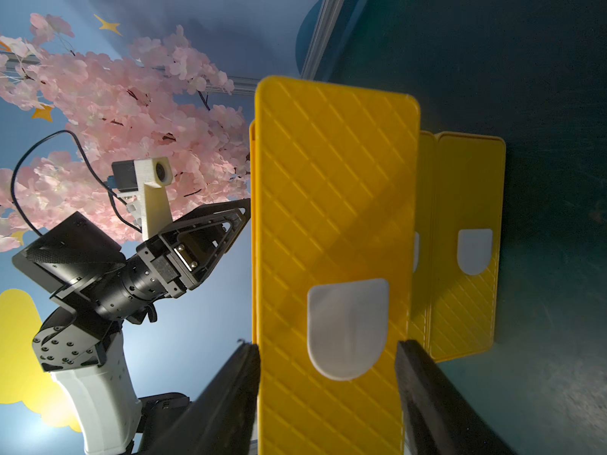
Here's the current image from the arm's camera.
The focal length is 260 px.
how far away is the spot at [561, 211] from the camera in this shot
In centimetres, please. approx. 17.7 cm
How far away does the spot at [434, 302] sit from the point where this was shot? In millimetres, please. approx. 213 mm
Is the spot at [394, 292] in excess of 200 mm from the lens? nope
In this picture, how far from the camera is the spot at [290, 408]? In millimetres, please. approx. 113 mm
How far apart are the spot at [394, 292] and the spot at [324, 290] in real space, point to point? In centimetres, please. approx. 3.4 cm
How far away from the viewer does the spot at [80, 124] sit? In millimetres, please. approx. 426 mm
